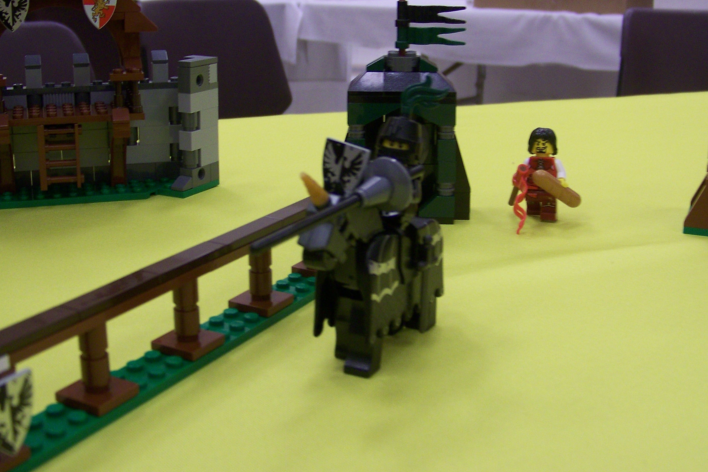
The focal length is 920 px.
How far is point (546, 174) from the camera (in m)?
0.42
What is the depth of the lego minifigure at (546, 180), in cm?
42.8
